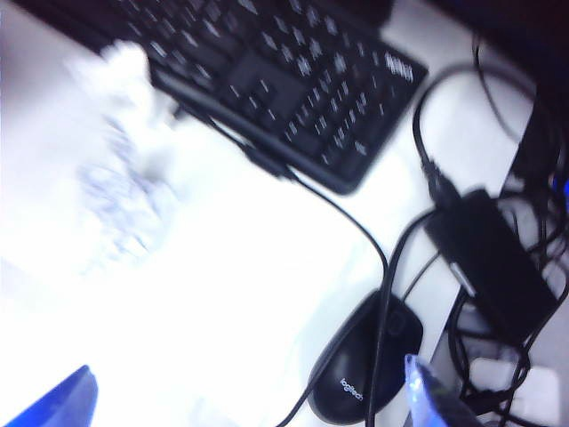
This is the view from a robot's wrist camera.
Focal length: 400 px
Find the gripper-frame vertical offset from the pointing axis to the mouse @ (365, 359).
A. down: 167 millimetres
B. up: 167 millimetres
A

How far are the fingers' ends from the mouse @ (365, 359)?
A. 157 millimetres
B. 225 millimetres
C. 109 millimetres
B

